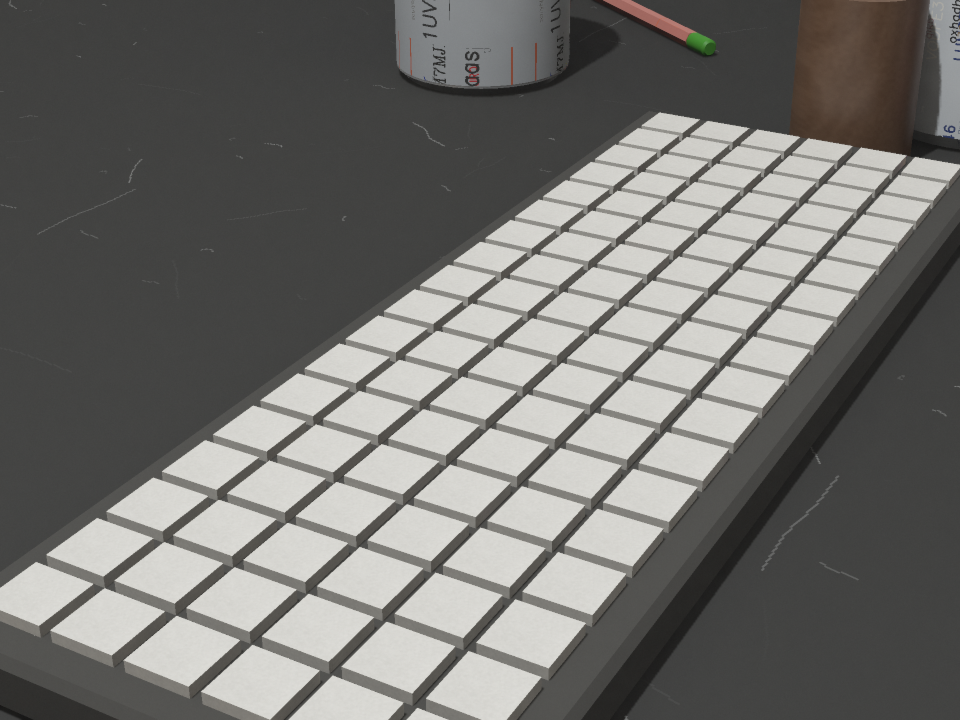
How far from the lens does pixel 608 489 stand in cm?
36.3

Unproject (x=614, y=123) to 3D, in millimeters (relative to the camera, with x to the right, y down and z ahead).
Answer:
(53, -93, 622)

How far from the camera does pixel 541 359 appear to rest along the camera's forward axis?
414 mm

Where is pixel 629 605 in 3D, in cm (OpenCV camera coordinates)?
(3.1, 5.1, 32.5)

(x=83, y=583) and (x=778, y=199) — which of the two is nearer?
(x=83, y=583)

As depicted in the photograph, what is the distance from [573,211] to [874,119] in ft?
0.432

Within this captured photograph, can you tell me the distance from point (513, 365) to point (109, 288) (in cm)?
15.1

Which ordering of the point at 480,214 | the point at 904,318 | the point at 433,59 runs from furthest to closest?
the point at 433,59, the point at 480,214, the point at 904,318

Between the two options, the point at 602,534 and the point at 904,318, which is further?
the point at 904,318

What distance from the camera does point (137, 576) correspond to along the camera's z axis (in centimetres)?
33.1

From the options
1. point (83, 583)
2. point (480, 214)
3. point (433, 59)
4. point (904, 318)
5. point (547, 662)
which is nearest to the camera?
point (547, 662)

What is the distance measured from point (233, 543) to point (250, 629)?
0.031 metres

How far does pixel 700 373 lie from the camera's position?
40.6 centimetres

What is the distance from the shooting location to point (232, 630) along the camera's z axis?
316mm

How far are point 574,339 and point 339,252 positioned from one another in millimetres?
120

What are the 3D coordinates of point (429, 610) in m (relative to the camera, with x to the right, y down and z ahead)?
(-0.010, 0.051, 0.320)

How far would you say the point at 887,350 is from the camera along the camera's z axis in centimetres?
45.3

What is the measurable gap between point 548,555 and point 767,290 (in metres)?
0.141

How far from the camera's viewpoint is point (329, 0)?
78.1 centimetres

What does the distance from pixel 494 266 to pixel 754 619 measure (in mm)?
157

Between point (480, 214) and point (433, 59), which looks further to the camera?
point (433, 59)

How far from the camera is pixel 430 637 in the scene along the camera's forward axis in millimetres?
312

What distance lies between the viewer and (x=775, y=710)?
1.042 ft
